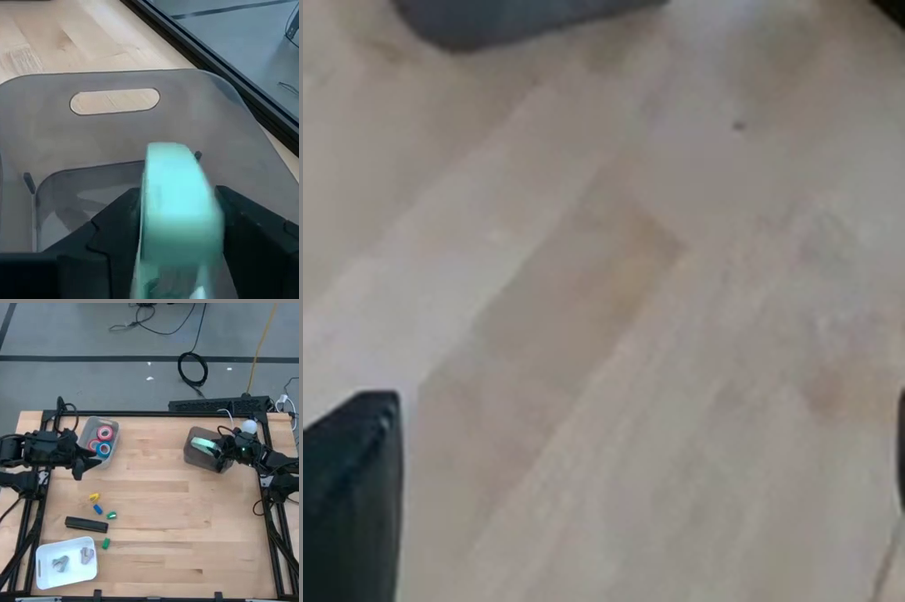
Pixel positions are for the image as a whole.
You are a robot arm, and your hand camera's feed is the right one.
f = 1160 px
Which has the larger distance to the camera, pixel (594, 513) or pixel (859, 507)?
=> pixel (859, 507)
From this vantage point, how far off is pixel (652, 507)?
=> 42.9 cm
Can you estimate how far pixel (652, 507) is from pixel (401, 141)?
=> 16.9 cm
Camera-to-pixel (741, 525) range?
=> 44.8 cm
